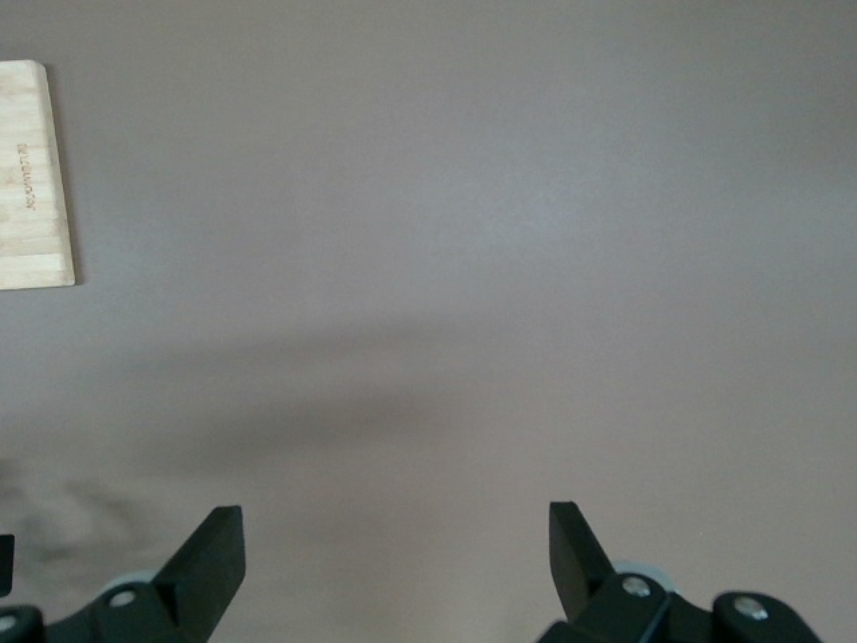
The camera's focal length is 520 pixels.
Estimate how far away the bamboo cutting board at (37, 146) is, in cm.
55.5
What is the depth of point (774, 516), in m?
0.600
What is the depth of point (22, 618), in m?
0.097
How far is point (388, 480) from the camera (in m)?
0.605
